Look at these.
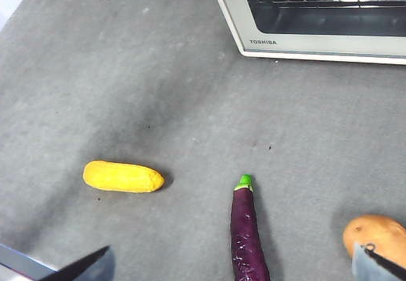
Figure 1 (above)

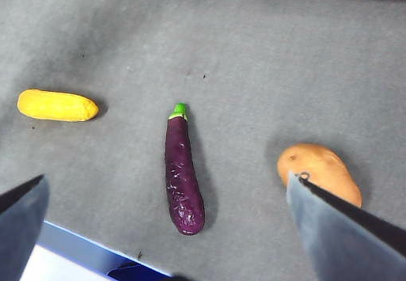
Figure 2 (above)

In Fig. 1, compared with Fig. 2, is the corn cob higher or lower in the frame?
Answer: lower
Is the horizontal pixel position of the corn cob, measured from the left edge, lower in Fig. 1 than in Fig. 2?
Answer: no
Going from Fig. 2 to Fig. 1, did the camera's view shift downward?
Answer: no
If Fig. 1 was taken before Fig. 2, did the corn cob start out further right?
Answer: yes
